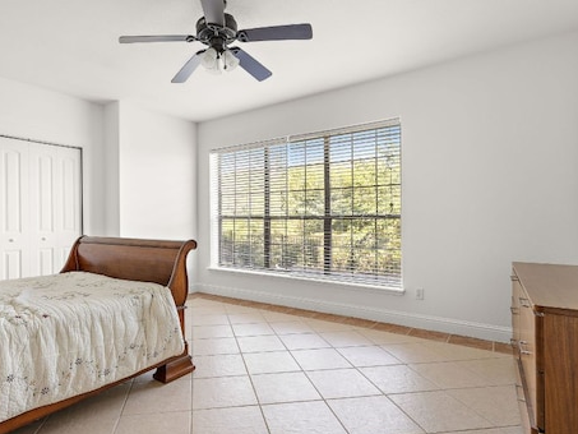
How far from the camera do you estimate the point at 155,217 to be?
4884mm

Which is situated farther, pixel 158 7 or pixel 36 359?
pixel 158 7

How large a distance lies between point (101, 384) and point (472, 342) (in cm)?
302

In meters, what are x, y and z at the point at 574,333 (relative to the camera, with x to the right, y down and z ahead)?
(1.05, 0.44, 1.56)

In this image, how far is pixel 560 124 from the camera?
332 cm

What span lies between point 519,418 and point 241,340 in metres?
2.08

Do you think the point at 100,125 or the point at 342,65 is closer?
the point at 342,65

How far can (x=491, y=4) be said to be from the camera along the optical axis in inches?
110

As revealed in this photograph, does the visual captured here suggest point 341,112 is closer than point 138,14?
No

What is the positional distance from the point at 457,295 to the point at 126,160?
3924 millimetres

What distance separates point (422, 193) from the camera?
3.92 m

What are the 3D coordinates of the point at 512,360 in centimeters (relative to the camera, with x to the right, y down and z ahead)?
(167, 109, 311)

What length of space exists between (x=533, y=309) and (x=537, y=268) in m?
1.18

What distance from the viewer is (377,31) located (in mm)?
3080

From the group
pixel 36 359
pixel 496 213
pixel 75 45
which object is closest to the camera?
pixel 36 359

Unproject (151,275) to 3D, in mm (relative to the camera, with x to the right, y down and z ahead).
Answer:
(-1047, 438, 2745)

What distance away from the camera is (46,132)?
3987 millimetres

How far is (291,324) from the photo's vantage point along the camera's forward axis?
13.0ft

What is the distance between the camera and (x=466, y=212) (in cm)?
371

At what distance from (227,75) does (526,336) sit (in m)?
3.27

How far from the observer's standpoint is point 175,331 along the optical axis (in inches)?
98.7

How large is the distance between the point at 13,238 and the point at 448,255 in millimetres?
4420

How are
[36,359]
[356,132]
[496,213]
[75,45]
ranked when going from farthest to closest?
[356,132]
[496,213]
[75,45]
[36,359]
